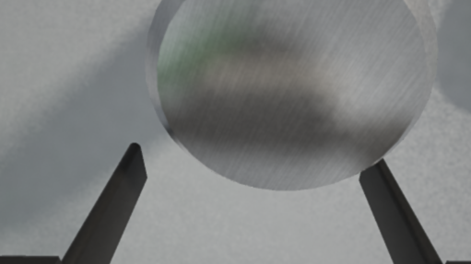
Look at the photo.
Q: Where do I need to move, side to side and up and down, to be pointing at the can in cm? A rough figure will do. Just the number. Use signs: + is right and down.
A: [1, -5]
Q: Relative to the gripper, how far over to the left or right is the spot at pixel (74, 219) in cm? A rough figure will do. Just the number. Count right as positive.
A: -17
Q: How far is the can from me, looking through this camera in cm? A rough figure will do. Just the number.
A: 6
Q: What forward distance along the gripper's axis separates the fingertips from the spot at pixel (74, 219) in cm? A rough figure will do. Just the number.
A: 10
